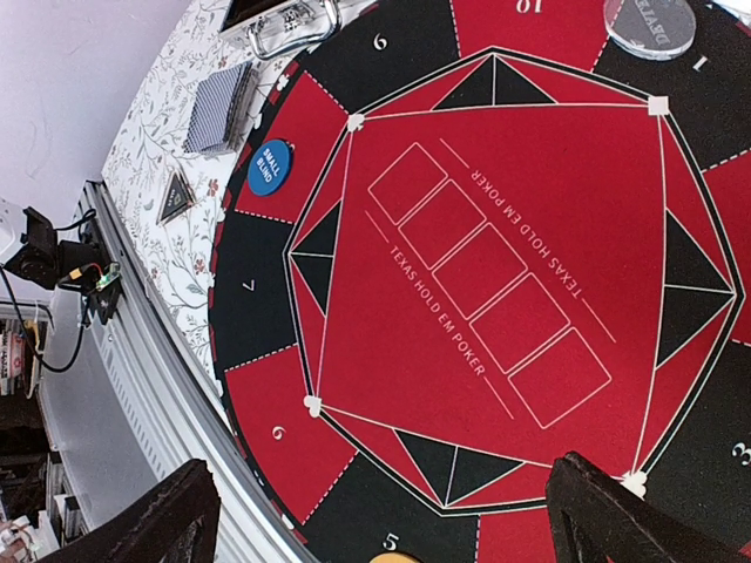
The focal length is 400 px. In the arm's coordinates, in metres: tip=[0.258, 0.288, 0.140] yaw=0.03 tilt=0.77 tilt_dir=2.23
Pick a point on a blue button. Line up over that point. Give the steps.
Blue button: at (270, 170)
Spot straight below the gripper: (501, 404)
Error right in the image: about -0.170 m
Error up in the image: about 0.175 m
Image right, in the arm's axes = (cos(yaw), sin(yaw)) = (cos(0.03), sin(0.03)) = (1.000, 0.030)
Image up, in the arm's axes = (-sin(yaw), cos(yaw)) = (-0.030, 1.000)
Move = error right * image right + error up * image up = -0.170 * (1.000, 0.030) + 0.175 * (-0.030, 1.000) = (-0.175, 0.170) m
Goal = tip + move = (0.258, 0.288) + (-0.175, 0.170) = (0.083, 0.458) m
Length of the move = sqrt((-0.175)^2 + 0.170^2) = 0.244 m
Lined up before moving (within 0.02 m)? 0.244 >= 0.02, so no
